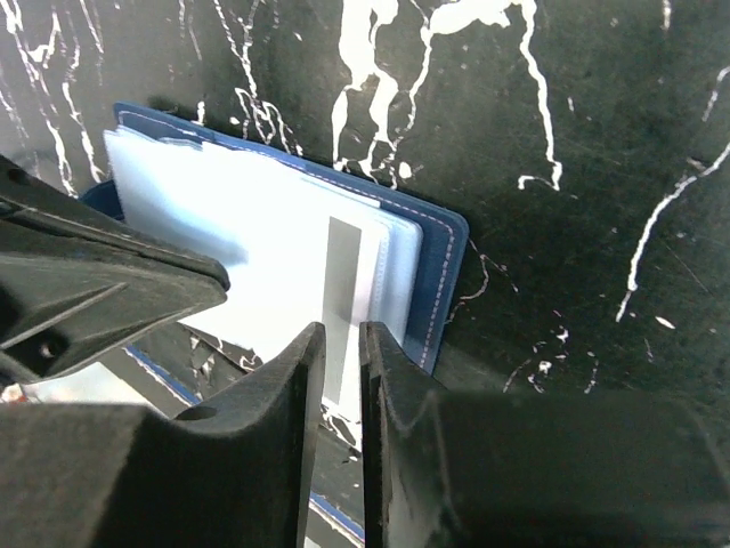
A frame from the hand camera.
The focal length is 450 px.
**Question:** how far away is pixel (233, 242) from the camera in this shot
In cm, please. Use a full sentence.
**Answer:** The scene depth at pixel (233, 242) is 17.3 cm.

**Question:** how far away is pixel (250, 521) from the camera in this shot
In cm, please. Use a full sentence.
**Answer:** The scene depth at pixel (250, 521) is 6.4 cm.

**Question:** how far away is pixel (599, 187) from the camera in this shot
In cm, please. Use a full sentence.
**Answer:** The scene depth at pixel (599, 187) is 10.5 cm.

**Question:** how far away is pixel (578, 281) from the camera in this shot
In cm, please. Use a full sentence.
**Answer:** The scene depth at pixel (578, 281) is 11.8 cm.

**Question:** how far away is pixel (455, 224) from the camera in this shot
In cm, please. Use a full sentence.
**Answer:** The scene depth at pixel (455, 224) is 12.9 cm.

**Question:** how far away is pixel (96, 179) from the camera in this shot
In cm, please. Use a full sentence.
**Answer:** The scene depth at pixel (96, 179) is 24.6 cm.

